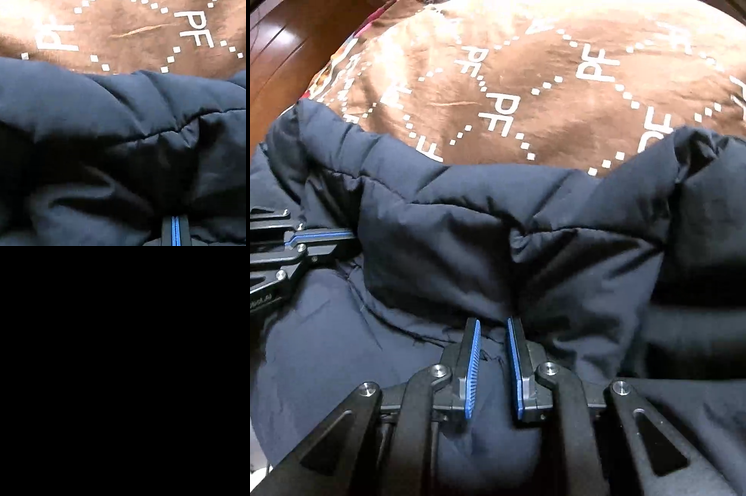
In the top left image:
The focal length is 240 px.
### Compute the depth of the navy puffer jacket near 96,133 in camera coordinates.
A) 42.5 centimetres B) 25.8 centimetres C) 15.7 centimetres D) 9.5 centimetres
D

### depth check: pixel 4,26 vs pixel 76,245, which is farther
A) pixel 76,245 B) pixel 4,26
B

### Need depth of pixel 216,93 from the camera.
A) 51.4 centimetres B) 106.9 centimetres C) 11.9 centimetres D) 24.7 centimetres
C

### Camera-to-pixel 36,91 range?
A) 5.1 centimetres B) 9.5 centimetres
B

### what is distance between the navy puffer jacket near 96,133 and pixel 216,93
A) 6.8 centimetres B) 4.0 centimetres
A

### Roughly how far is pixel 10,92 from pixel 76,245 in the actual scene?
A) 7.2 centimetres B) 11.6 centimetres
A

